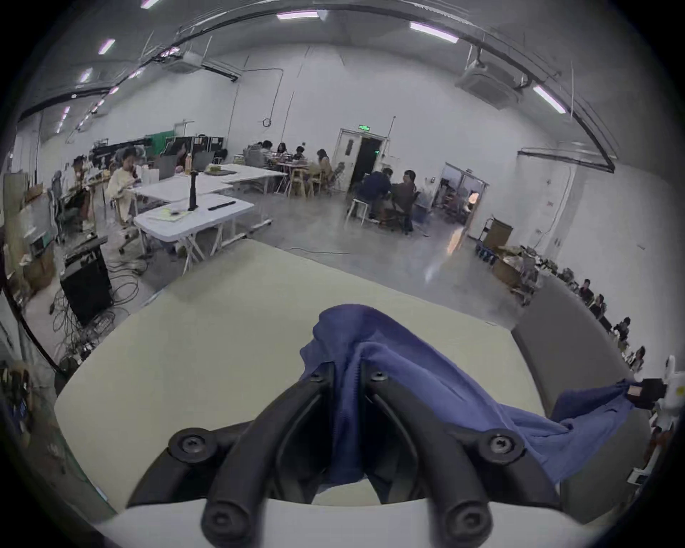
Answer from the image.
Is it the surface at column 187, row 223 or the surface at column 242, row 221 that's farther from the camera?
The surface at column 242, row 221.
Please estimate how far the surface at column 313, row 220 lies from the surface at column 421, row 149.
4.60 metres.
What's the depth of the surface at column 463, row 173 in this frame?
5.26 metres.
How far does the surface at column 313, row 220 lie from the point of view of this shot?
3.30 metres.
